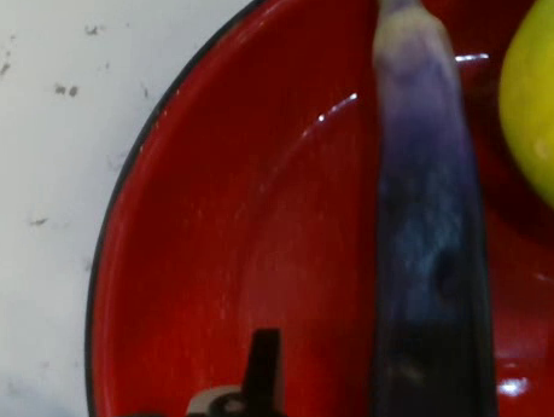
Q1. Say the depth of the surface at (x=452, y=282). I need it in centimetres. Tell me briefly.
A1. Roughly 19.8 cm.

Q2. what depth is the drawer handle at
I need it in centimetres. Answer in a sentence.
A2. This image doesn't seem to have a drawer handle in it.

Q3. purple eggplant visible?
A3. Yes.

